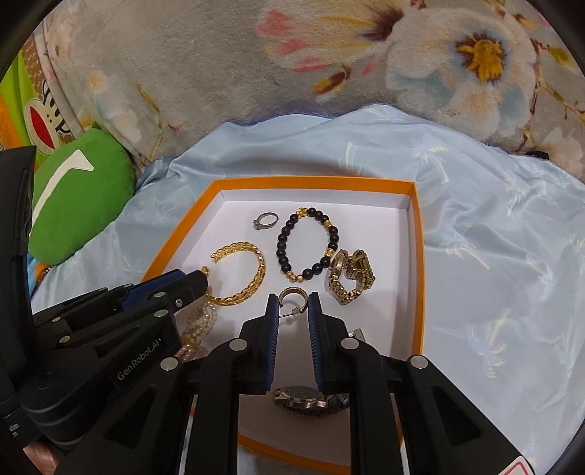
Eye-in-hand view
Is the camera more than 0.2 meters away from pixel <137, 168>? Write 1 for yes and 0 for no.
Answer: 1
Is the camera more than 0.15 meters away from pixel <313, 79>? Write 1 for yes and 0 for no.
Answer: 1
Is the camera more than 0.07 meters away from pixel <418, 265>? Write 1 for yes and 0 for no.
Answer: 1
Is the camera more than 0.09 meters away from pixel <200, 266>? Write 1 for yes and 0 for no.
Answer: 1
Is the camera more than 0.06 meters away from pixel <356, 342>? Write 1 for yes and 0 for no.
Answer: 1
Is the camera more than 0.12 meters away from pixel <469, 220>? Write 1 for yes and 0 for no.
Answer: 1
